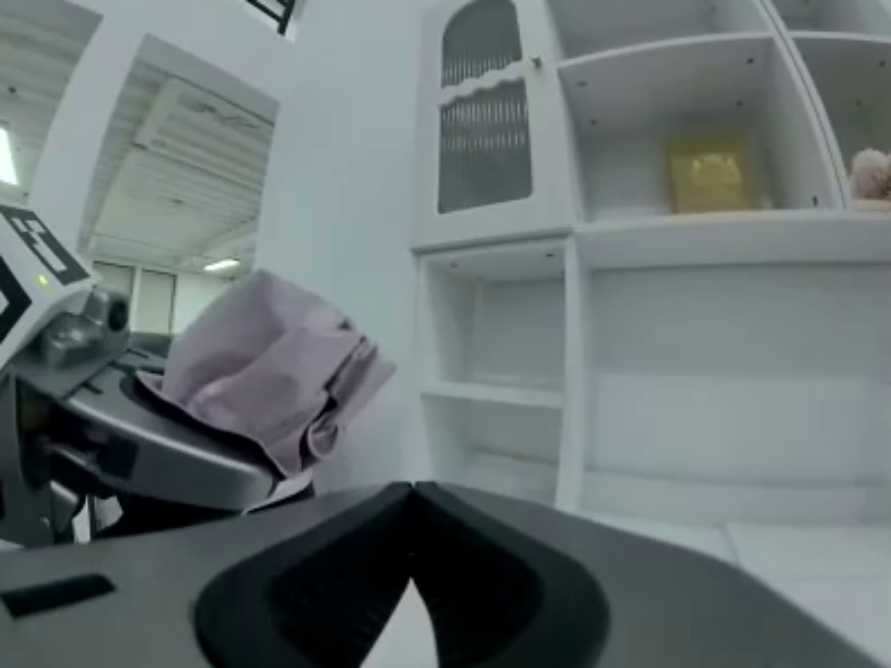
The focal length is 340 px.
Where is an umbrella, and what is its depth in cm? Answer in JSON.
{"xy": [271, 372], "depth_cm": 13.5}
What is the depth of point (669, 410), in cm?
54.6
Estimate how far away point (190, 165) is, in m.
2.418
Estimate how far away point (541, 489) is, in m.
0.663
